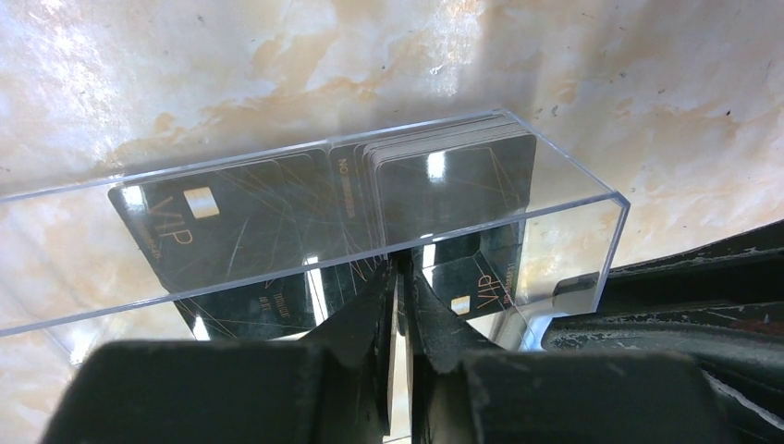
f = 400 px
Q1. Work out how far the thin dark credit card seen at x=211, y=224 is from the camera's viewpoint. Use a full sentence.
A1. Looking through the camera, the thin dark credit card seen at x=211, y=224 is about 13.8 cm away.

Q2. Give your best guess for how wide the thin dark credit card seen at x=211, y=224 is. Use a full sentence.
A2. The width across the thin dark credit card seen at x=211, y=224 works out to 3.9 cm.

